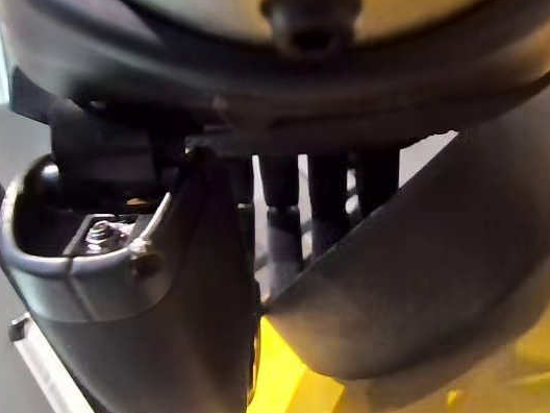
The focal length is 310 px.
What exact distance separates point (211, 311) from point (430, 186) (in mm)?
59

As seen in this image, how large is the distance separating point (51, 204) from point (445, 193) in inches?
3.45

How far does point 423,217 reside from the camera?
0.256 ft

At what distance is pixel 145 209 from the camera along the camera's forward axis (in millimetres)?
62

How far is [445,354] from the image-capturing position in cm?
8.7

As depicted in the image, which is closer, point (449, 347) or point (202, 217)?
point (202, 217)

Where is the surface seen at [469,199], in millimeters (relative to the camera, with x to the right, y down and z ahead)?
(48, -2, 77)

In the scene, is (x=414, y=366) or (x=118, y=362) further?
(x=414, y=366)

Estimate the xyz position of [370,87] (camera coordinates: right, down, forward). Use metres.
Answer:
(0.016, -0.020, 0.051)

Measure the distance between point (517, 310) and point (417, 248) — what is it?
0.111 ft

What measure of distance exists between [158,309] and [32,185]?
36 millimetres

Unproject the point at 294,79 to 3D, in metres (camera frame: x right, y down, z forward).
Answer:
(0.003, -0.020, 0.050)

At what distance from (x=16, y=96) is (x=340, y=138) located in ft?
0.227

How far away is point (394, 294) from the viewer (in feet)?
0.270

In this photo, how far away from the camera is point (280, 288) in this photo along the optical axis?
3.99 inches

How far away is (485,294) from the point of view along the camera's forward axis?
0.080 meters

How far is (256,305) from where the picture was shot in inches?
3.35

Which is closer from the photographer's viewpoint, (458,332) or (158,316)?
(158,316)

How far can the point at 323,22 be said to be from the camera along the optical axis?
0.148 feet

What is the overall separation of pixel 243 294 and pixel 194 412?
0.027 m

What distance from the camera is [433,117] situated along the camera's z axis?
0.183 ft
